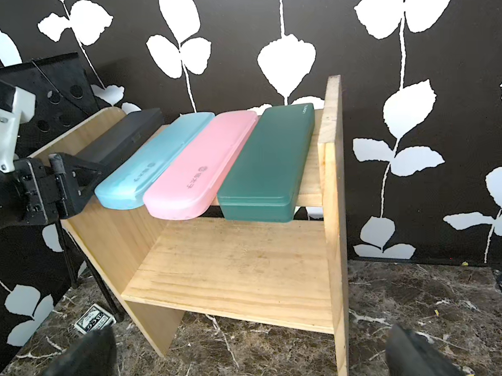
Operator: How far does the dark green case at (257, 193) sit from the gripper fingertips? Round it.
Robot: 6 in
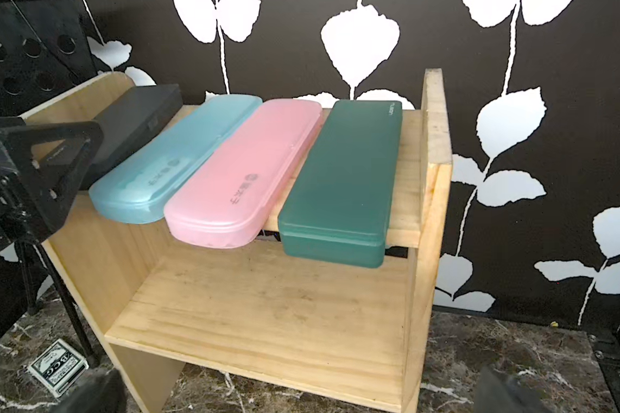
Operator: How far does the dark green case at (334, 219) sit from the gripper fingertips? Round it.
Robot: 6 in
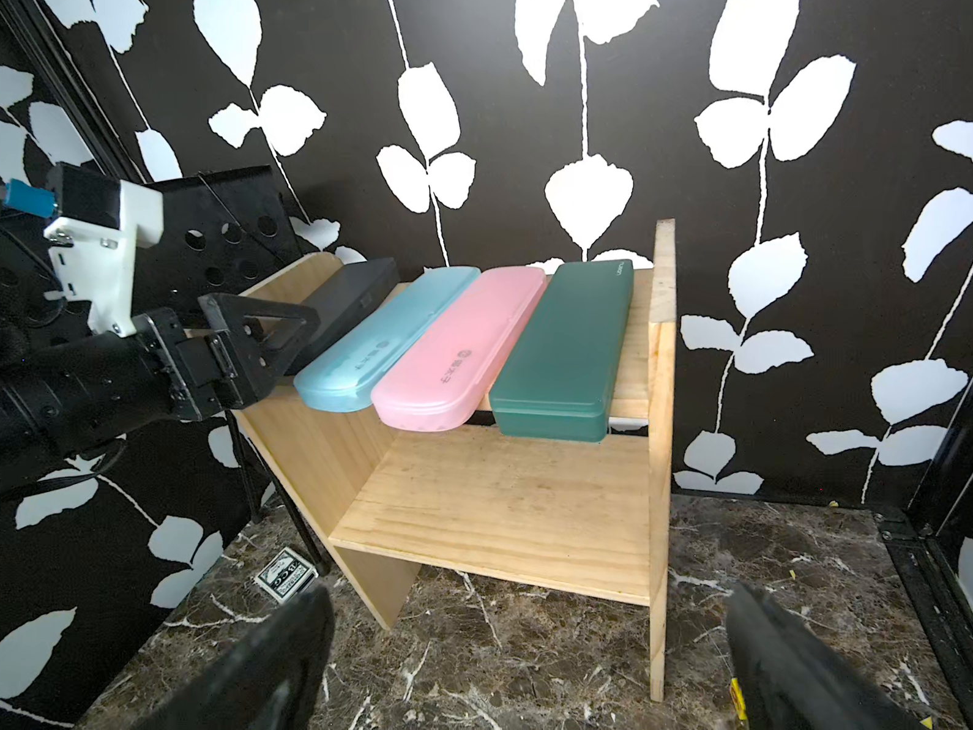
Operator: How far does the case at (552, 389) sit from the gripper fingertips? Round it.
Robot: 6 in
